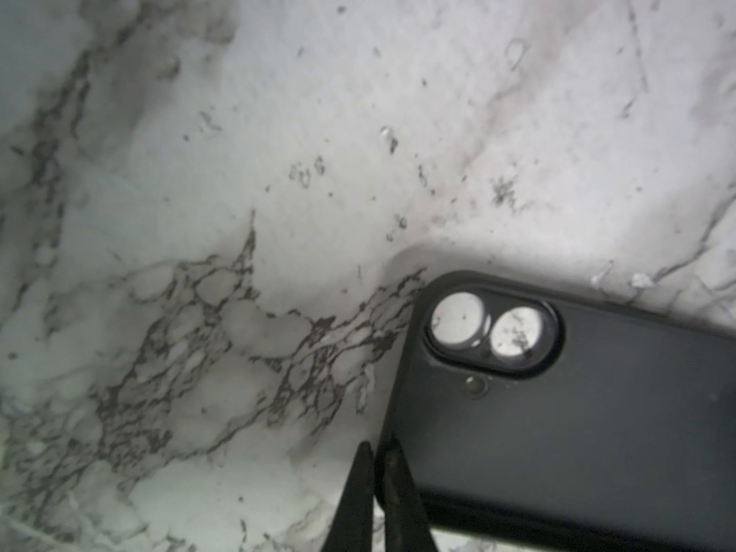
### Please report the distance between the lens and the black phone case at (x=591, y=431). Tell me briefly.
3.7 inches from the camera.

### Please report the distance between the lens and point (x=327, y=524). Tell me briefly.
4.1 inches from the camera.

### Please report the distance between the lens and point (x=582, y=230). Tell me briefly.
3.3 inches from the camera.

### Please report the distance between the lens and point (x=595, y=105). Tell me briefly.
3.1 inches from the camera.

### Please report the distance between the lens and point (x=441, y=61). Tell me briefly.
3.0 inches from the camera.

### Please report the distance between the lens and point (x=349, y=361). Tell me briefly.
3.7 inches from the camera.

